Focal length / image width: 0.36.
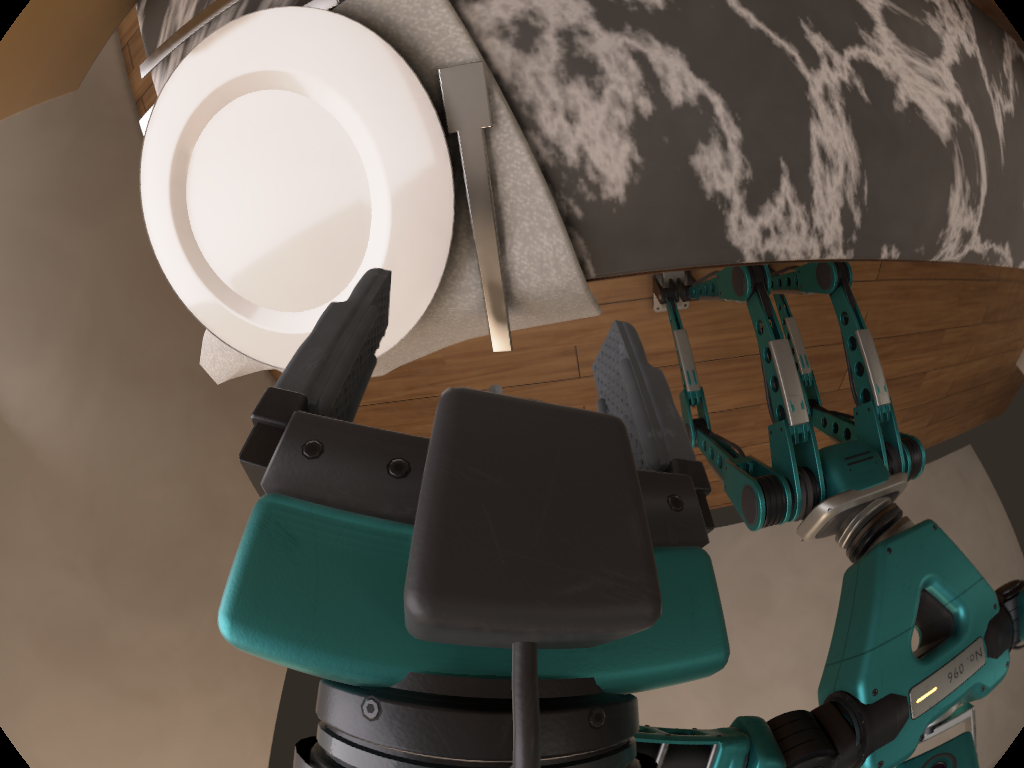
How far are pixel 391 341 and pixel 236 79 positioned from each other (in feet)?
0.723

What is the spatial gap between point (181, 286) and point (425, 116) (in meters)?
0.260

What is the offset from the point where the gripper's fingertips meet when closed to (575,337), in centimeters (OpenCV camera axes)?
(20.7, -12.0, 100.4)

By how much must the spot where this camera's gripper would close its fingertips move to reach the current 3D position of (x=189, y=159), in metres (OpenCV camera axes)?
(-0.230, -0.137, 0.006)

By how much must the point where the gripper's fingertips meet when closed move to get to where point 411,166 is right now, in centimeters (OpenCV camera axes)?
(-5.0, -9.3, 2.0)

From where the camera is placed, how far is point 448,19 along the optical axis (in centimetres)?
12.6

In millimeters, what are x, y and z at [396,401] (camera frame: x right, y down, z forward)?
(-455, 69, 1413)

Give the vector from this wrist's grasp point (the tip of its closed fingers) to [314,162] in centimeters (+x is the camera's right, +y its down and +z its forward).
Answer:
(-11.6, -10.9, 2.2)

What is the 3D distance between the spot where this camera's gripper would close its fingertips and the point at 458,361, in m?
1.117

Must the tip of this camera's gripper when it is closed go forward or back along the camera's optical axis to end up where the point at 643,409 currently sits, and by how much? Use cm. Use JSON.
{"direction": "back", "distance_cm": 4.1}

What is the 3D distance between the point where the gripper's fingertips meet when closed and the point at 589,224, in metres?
0.108

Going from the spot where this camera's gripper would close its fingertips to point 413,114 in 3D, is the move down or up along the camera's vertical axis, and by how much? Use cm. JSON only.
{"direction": "up", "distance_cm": 11.4}

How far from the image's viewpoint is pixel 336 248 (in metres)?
0.219

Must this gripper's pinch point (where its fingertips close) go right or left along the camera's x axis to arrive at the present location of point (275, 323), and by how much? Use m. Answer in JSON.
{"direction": "left", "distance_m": 0.186}

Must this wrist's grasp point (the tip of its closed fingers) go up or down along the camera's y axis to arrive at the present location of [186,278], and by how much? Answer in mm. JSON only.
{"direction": "up", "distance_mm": 63}

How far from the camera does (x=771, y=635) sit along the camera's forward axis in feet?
4.661

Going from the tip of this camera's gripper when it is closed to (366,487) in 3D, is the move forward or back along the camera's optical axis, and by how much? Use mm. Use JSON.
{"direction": "back", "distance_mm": 93}

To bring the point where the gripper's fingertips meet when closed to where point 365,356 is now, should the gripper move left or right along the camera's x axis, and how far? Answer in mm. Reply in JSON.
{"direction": "left", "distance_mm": 47}

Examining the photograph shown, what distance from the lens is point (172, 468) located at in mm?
826

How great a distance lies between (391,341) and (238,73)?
0.728 ft
